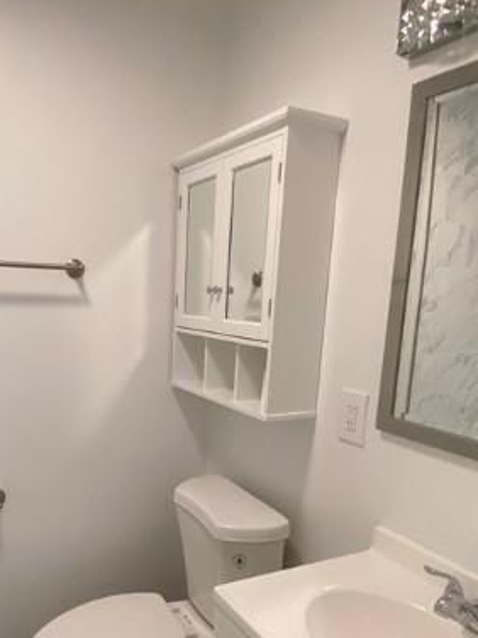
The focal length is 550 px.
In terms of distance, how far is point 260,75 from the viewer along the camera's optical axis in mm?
1886

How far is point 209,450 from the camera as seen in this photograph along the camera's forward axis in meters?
2.08

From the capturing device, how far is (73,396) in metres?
1.80

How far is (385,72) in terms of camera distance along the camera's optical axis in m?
1.44

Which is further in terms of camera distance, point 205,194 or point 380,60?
point 205,194

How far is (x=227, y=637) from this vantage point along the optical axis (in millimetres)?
1050

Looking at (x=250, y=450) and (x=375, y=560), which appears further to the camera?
(x=250, y=450)

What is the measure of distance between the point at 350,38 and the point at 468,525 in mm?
1214

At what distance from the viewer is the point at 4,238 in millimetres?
1667

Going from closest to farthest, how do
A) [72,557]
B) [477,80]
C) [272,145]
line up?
[477,80] < [272,145] < [72,557]

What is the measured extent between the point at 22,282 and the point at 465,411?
1.30 m

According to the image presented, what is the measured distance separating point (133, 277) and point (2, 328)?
0.48m

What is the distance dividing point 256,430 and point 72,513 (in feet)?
2.35

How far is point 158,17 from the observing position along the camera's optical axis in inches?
75.6

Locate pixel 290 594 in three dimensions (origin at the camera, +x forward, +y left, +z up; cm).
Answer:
(109, -11, -57)

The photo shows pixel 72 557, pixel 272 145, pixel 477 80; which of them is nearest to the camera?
pixel 477 80

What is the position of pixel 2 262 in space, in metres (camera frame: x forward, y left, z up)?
(1.63, 0.72, 0.16)

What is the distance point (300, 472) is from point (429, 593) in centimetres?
52

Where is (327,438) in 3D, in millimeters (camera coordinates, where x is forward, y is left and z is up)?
(1528, -240, -340)

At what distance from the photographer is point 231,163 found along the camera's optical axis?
1654 millimetres

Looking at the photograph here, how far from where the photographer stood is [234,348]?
178 centimetres

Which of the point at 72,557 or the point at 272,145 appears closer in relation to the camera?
the point at 272,145

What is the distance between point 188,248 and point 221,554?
3.26 feet
